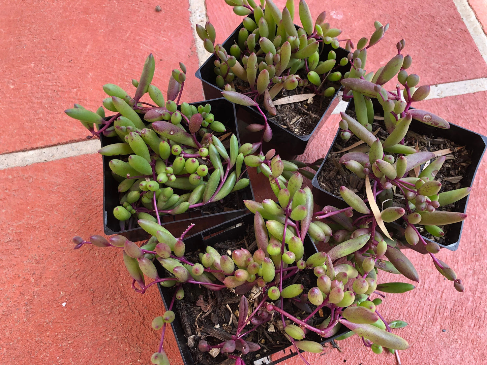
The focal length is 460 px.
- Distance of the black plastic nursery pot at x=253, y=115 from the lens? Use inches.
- 13.4 inches
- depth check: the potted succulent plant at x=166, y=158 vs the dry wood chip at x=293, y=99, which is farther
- the dry wood chip
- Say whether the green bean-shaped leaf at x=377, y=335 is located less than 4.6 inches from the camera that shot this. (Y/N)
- N
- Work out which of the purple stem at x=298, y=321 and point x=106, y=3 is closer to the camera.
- the purple stem at x=298, y=321
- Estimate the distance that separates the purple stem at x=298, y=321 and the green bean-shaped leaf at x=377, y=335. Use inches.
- 1.7 inches
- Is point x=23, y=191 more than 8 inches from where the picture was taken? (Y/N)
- Y
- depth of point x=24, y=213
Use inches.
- 14.9 inches
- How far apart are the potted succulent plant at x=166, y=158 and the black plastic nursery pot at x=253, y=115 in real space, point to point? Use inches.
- 3.1 inches
